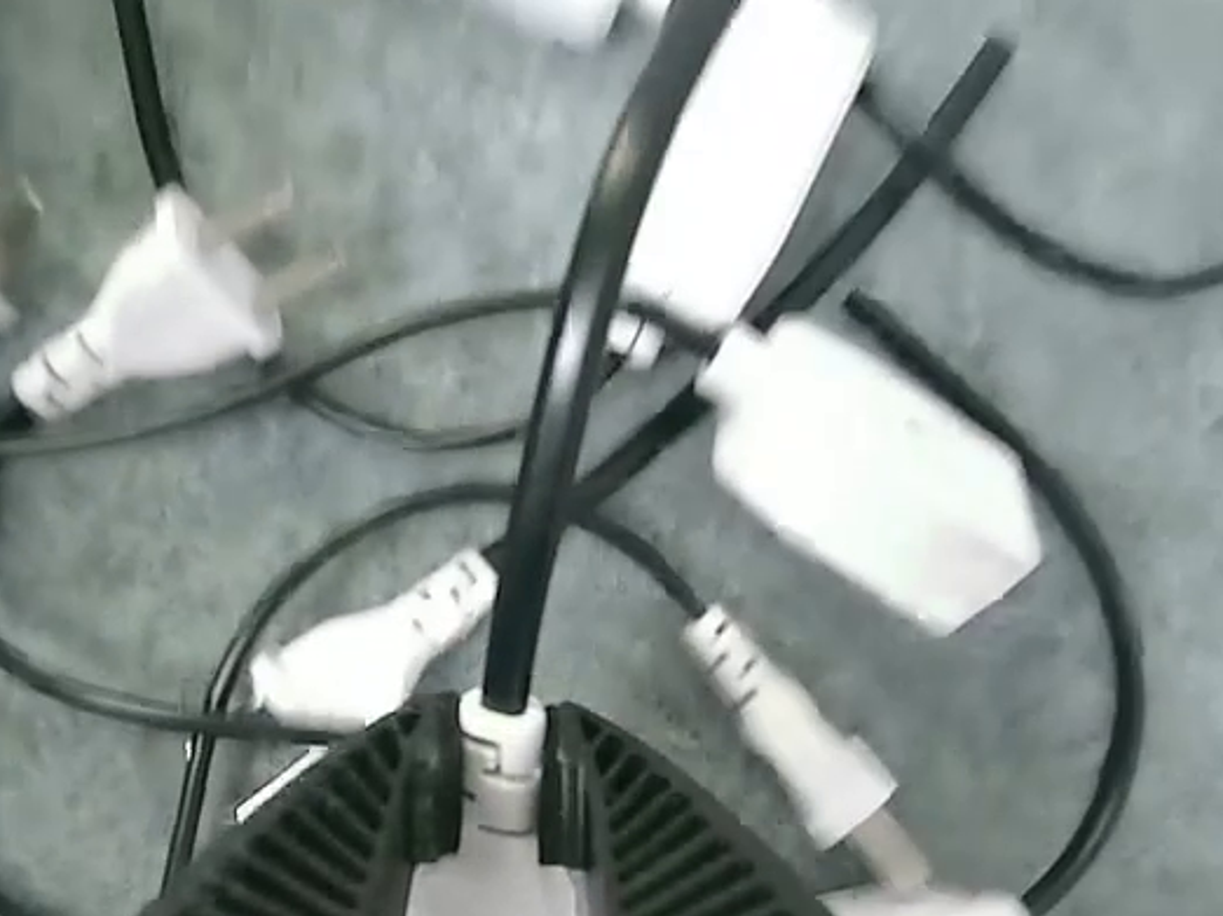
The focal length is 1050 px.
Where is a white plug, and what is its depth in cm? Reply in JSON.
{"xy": [872, 479], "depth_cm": 15.6}
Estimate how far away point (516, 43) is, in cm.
17.6
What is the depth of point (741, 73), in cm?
15.3
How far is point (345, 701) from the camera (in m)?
0.158
